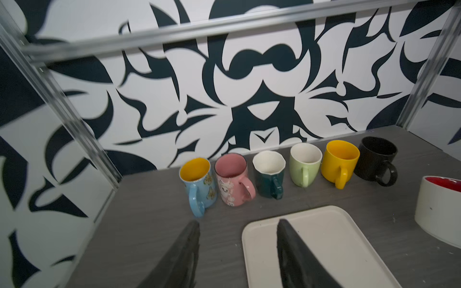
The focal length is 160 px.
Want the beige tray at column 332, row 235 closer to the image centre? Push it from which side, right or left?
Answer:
right
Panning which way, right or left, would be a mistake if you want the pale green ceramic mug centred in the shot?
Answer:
left
